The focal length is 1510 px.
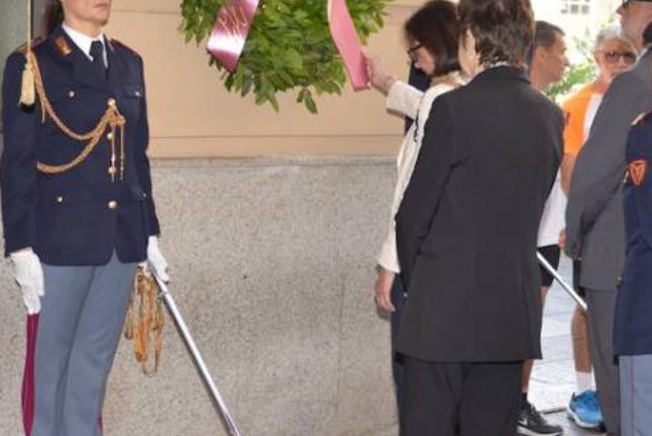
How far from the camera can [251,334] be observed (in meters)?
6.67

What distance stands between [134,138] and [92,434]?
3.72 feet

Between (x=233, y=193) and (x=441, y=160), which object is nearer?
(x=441, y=160)

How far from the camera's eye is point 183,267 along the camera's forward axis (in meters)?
6.40

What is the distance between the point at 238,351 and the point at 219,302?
247mm

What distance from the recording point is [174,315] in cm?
601

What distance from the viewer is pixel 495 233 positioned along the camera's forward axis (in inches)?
180

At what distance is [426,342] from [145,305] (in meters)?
1.84

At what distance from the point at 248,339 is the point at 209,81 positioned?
114 cm

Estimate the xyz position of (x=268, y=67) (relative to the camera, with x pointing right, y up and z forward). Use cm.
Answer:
(-25, 65, 649)

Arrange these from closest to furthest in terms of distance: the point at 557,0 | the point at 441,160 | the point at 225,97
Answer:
the point at 441,160, the point at 225,97, the point at 557,0

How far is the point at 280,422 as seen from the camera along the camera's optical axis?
6829mm

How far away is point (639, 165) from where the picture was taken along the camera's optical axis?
4.61 meters

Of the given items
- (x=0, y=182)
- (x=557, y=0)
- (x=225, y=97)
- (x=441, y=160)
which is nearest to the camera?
(x=441, y=160)

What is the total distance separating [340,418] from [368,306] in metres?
0.53

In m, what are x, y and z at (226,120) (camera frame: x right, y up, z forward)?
(-0.44, 0.43, 6.65)

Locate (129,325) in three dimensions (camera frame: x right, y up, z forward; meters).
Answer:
(-0.79, -0.43, 6.13)

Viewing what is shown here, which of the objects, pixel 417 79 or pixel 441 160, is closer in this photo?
pixel 441 160

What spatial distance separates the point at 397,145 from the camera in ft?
24.1

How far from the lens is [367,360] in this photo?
714 centimetres

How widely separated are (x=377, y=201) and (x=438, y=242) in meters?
2.51

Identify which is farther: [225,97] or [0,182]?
[225,97]

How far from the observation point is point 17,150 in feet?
17.9
